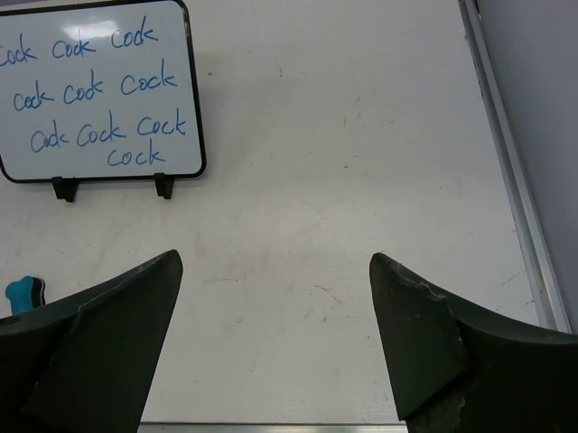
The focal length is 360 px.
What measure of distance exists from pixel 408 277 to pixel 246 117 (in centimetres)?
44.3

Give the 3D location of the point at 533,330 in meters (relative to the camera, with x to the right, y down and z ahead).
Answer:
(0.053, 0.023, 0.075)

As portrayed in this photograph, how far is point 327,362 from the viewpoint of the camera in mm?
389

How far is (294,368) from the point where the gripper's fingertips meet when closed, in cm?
28.3

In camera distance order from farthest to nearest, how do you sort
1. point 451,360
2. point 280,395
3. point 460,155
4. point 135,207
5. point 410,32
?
point 410,32 > point 135,207 > point 460,155 > point 280,395 > point 451,360

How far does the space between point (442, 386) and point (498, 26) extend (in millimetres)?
605

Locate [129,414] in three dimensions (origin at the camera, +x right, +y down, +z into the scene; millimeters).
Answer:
(-48, 58, 105)

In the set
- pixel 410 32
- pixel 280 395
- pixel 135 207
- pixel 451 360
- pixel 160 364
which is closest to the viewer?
pixel 451 360

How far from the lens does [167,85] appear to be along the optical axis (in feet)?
1.404

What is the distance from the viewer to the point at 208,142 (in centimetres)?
50.6

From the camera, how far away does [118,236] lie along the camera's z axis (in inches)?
18.60

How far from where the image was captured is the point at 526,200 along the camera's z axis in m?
0.433

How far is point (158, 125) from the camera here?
44.5cm

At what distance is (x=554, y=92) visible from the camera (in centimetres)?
40.9

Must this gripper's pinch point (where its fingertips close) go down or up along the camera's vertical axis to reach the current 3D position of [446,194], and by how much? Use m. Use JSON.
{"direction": "up", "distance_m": 0.051}

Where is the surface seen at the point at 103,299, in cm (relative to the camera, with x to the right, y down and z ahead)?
(-4.9, 2.0, 9.2)

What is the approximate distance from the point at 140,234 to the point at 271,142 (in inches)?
8.50

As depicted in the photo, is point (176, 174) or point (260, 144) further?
point (260, 144)

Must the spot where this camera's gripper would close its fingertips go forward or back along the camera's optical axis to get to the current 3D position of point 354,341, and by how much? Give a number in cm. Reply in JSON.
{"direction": "forward", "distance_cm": 24.4}

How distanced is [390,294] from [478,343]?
2.16 inches

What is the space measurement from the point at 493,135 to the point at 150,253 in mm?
475

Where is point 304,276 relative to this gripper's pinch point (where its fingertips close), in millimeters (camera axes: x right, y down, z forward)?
(25, 49, 275)

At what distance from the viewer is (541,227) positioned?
0.423 meters

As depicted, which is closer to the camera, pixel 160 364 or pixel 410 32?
pixel 160 364

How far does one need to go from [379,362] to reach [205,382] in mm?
196

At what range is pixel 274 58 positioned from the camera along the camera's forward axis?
0.544 m
